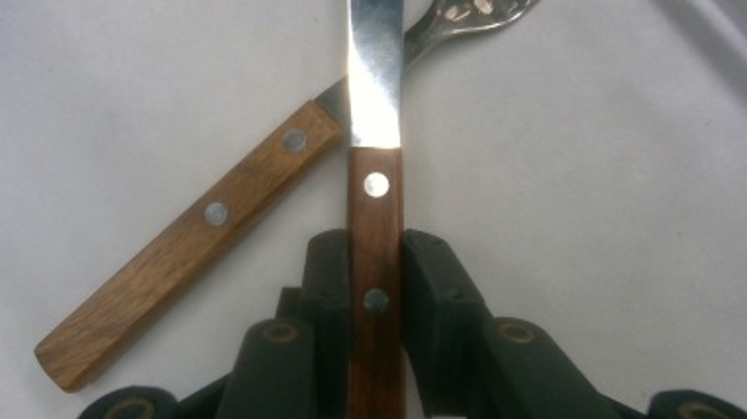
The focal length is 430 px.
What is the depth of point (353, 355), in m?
0.09
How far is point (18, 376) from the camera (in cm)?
11.9
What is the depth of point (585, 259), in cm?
10.9
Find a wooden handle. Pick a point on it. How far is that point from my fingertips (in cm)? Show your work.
Where the fingertips would meet: at (370, 259), depth ≈ 11.2 cm
Wooden handle: at (87, 341), depth ≈ 10.7 cm
Forward = object depth − fingertip depth = 10.7 − 11.2 = -0.5 cm
Right of the fingertips ≈ -7.2 cm
Down from the fingertips ≈ 2.0 cm
Total distance = √(forward² + right² + down²) = √((-0.5)² + (-7.2)² + 2.0²) = 7.5 cm
